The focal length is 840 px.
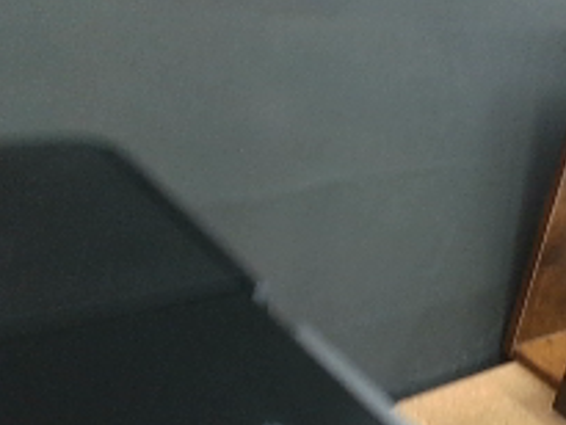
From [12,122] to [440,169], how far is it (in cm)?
37.0

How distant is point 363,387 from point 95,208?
121 millimetres

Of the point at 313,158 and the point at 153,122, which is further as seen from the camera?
the point at 313,158

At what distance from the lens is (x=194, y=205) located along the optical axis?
581 mm

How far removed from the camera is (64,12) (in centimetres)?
49.0

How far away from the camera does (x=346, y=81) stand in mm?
629

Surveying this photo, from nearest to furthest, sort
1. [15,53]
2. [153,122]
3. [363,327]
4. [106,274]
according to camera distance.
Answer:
[106,274], [15,53], [153,122], [363,327]

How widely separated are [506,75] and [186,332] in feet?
1.879

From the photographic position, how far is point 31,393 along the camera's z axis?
20.3cm

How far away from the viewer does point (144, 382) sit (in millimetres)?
212

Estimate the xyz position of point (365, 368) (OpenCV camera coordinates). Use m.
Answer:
(0.073, 0.137, 0.742)

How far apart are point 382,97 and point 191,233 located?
0.394 metres

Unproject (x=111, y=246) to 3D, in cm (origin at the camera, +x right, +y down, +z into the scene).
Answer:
(-5.4, 1.1, 27.2)

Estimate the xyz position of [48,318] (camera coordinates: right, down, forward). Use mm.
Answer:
(-62, 28, 231)

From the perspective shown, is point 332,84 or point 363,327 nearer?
point 332,84

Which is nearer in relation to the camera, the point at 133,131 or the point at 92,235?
the point at 92,235

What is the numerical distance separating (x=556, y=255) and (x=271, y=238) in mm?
323

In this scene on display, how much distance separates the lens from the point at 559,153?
0.826 meters

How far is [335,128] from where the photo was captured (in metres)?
0.636

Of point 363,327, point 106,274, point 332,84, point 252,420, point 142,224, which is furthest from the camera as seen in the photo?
point 363,327

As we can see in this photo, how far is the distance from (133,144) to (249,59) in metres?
0.098

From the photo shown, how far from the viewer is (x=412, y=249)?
0.733 meters

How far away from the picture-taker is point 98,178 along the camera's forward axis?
0.317m
